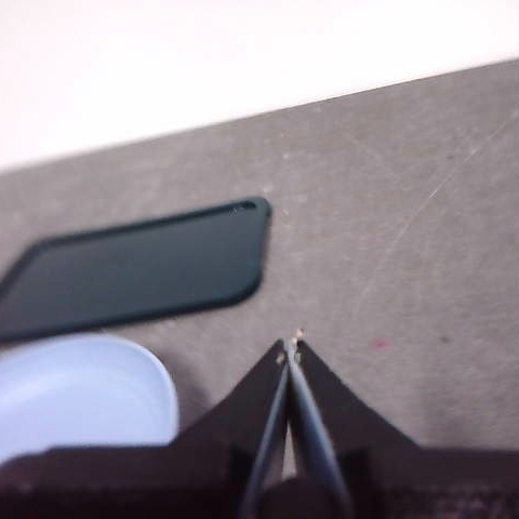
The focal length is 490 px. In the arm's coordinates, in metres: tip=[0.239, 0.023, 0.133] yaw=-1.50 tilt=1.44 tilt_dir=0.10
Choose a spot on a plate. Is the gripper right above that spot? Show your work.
Plate: pixel (76, 389)
Where the gripper would land: below the picture
Gap right in the picture ≈ -0.175 m
Gap up in the picture ≈ 0.152 m
Picture right, in the arm's axes = (cos(yaw), sin(yaw)) = (cos(-1.50), sin(-1.50)) = (0.071, -0.997)
Picture up, in the arm's axes = (-sin(yaw), cos(yaw)) = (0.997, 0.071)
Move = gap right × picture right + gap up × picture up = -0.175 × (0.071, -0.997) + 0.152 × (0.997, 0.071) = (0.139, 0.185) m
Target = tip + move = (0.239, 0.023) + (0.139, 0.185) = (0.378, 0.208) m
Distance to move = √(0.139² + 0.185²) = 0.231 m
Lined up (within 0.02 m)? 0.231 ≥ 0.02, so no
